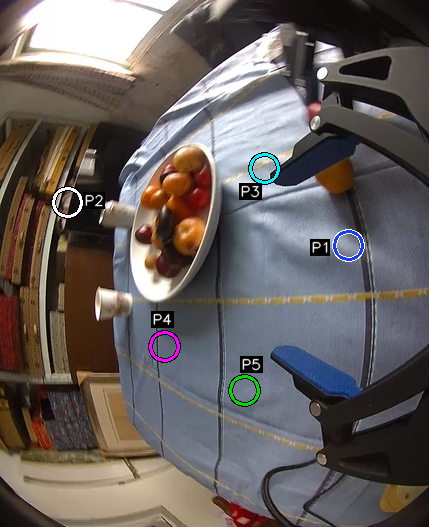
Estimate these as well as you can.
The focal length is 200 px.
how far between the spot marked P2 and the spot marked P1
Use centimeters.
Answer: It comes to 151.9 cm.
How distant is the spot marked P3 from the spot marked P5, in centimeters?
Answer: It's about 25.7 cm.
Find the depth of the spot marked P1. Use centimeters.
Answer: I'd estimate 14.3 cm.
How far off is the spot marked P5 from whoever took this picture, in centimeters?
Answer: Looks like 19.9 cm.
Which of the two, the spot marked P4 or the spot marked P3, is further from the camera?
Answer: The farther one is the spot marked P4.
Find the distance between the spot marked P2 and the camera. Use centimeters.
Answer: 106.4 cm.
